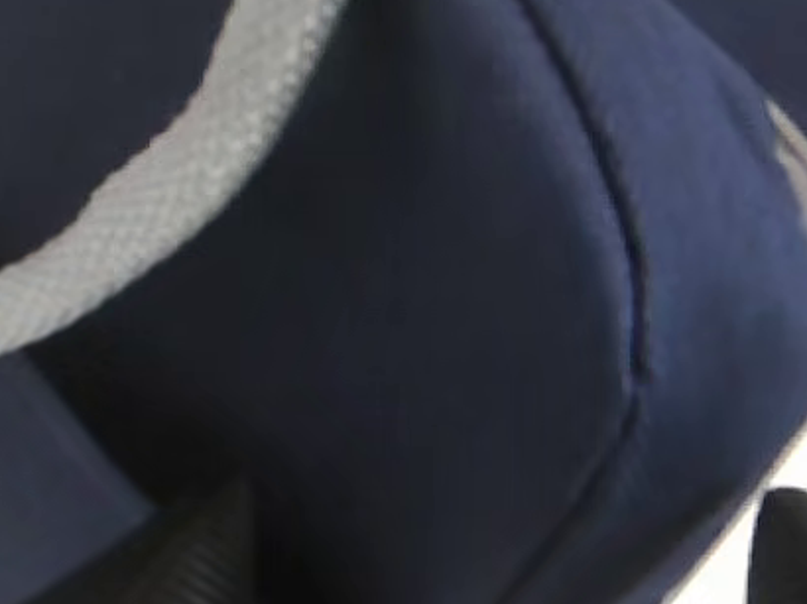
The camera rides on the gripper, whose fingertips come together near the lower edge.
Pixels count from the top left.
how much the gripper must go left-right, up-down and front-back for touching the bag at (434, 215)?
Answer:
Travel 0.008 m to the left, 0.047 m up and 0.004 m back.
